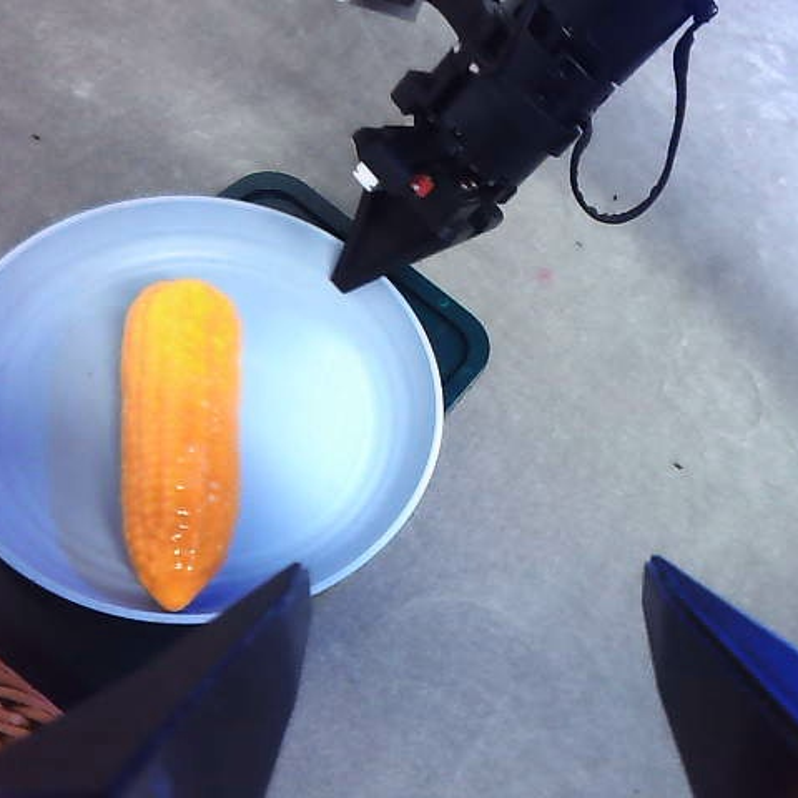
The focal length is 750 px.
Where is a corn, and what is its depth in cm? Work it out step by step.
Location: (180, 378)
Endpoints: (181, 280), (181, 607)
Size in pixels = 607 - 280 = 327 px
Real size ~ 13.8 cm
Distance = focal length * real size / size in pixels = 750 * 13.8 / 327 = 31.7 cm
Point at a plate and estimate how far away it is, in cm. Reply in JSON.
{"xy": [339, 441], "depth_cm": 35.9}
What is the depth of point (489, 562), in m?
0.363
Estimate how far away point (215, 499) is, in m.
0.292
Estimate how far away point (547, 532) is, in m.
0.379
